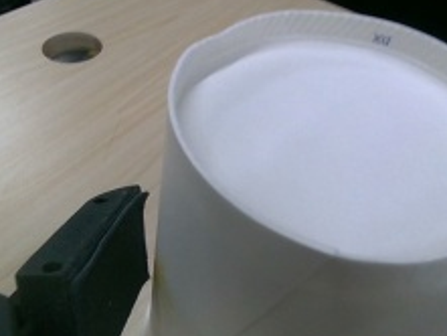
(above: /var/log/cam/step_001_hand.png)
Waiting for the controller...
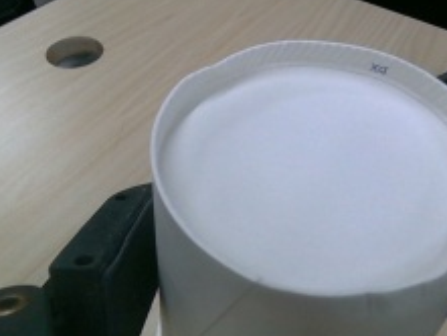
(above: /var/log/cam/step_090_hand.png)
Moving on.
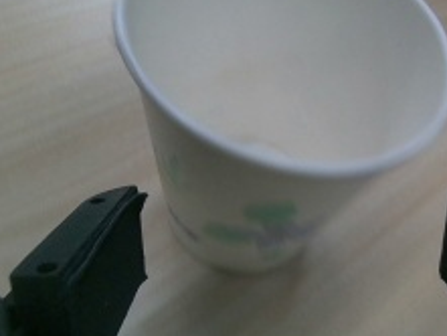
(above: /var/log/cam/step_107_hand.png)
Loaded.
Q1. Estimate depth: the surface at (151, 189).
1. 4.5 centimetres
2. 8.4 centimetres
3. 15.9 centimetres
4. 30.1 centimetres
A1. 3.

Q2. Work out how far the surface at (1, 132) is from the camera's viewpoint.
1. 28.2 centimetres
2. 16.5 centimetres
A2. 2.

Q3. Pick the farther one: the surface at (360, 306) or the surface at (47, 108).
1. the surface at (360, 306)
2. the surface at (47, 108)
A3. 2.

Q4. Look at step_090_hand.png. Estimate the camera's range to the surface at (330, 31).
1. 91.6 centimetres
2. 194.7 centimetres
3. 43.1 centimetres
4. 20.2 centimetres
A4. 3.

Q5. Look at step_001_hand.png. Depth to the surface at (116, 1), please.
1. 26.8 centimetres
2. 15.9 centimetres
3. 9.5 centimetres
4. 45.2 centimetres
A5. 4.

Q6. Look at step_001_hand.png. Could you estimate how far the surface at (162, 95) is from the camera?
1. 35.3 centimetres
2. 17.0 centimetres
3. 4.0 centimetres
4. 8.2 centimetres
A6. 1.

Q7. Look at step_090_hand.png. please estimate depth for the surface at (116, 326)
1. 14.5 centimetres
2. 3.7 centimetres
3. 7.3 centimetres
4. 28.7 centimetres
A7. 3.

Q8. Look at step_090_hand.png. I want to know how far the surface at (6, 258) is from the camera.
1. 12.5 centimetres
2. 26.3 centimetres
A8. 2.

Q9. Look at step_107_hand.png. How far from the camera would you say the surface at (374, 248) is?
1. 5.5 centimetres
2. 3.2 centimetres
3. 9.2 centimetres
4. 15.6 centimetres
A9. 4.

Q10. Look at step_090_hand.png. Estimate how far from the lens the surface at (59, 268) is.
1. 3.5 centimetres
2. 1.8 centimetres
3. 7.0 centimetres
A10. 3.

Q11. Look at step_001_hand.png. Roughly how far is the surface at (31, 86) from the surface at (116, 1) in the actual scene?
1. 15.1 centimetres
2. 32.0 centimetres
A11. 1.

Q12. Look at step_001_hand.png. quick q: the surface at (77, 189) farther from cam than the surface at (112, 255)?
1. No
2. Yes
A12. 2.

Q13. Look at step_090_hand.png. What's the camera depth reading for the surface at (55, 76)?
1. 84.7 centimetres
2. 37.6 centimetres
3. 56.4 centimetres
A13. 2.

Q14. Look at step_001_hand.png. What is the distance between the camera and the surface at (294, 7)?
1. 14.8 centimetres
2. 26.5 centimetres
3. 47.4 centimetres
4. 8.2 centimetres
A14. 3.

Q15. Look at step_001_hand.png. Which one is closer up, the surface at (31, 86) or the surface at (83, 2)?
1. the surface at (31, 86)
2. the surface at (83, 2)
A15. 1.

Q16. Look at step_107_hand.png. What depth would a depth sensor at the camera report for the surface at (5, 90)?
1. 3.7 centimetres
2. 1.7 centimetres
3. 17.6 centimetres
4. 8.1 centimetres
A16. 3.

